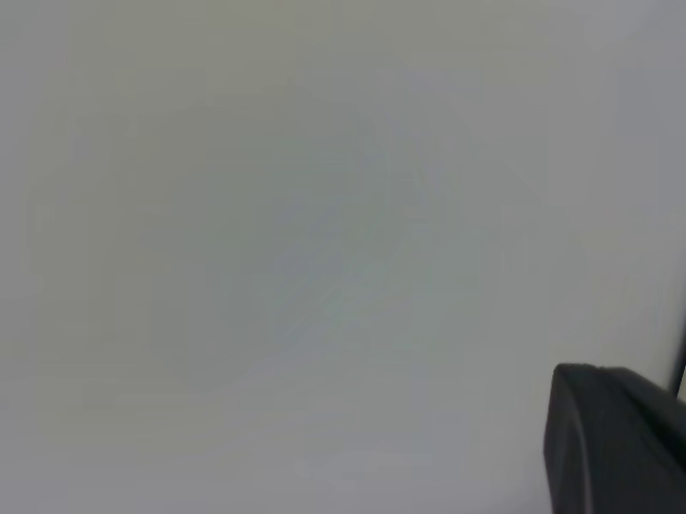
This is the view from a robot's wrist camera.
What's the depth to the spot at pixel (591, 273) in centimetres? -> 78.8 cm.
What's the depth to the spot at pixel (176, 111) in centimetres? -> 54.9 cm.
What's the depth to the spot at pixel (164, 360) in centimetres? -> 61.8 cm.
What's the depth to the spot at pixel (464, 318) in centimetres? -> 75.1 cm.
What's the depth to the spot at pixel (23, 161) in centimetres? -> 52.4 cm.
